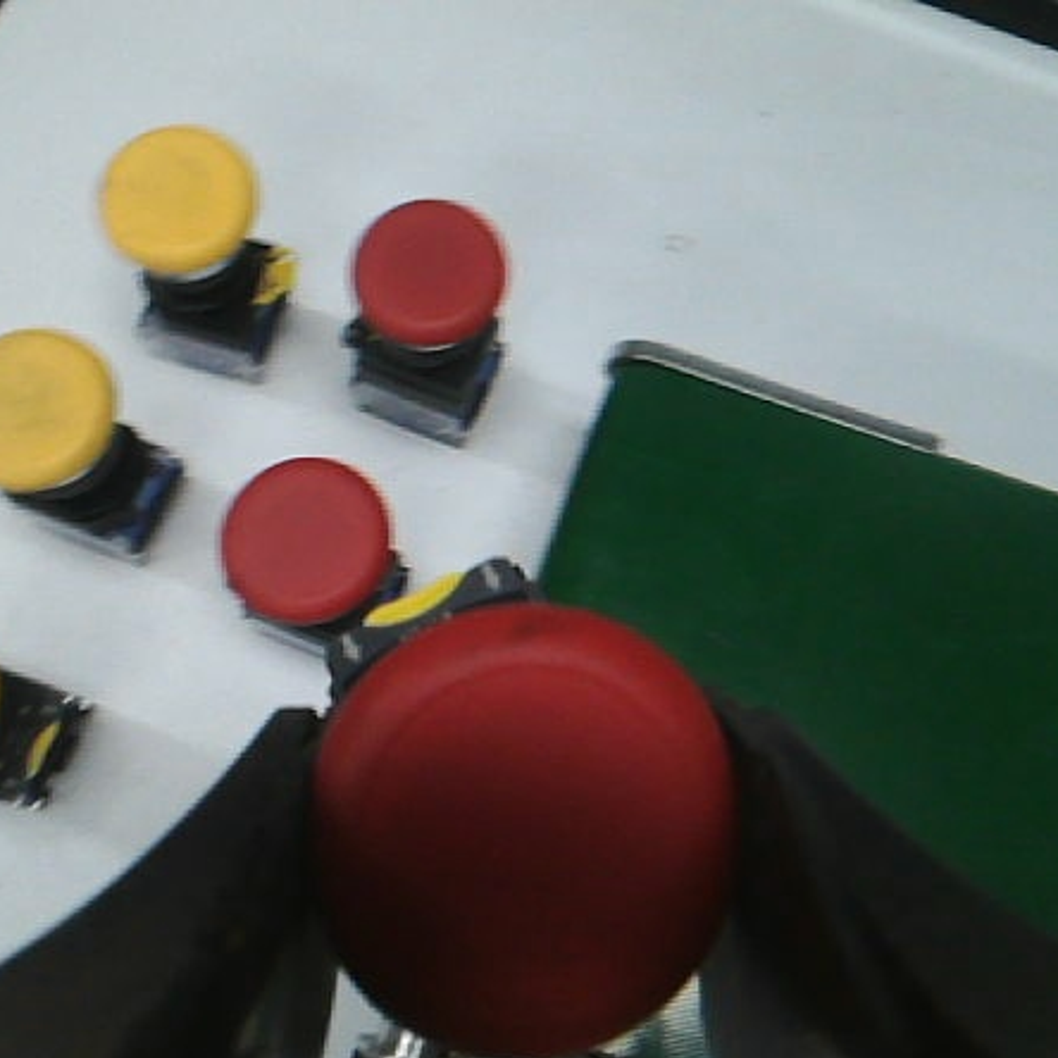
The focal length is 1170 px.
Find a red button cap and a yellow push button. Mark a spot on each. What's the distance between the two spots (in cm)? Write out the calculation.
Red button cap: at (525, 804), depth ≈ 10.3 cm
Yellow push button: at (182, 189), depth ≈ 28.0 cm
Offset across the image ≈ 13.1 cm
Depth offset = 28.0 − 10.3 = 17.7 cm
Distance = √(offset across the image² + depth offset²) = √(13.1² + 17.7²) = 22.0 cm
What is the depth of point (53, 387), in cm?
26.3
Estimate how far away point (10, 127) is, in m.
0.36
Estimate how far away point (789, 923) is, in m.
0.09
